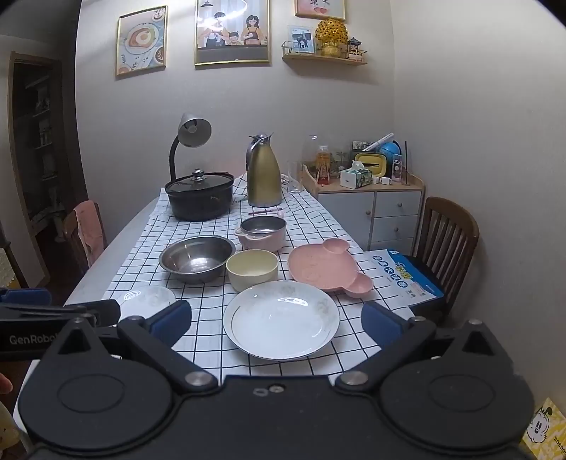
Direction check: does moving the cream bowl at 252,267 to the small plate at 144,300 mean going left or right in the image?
left
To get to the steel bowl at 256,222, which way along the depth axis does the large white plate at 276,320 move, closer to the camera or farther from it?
farther
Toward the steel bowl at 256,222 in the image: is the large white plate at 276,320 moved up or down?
up
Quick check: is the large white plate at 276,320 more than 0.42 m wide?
no
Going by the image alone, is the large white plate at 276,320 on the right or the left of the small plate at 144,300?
right
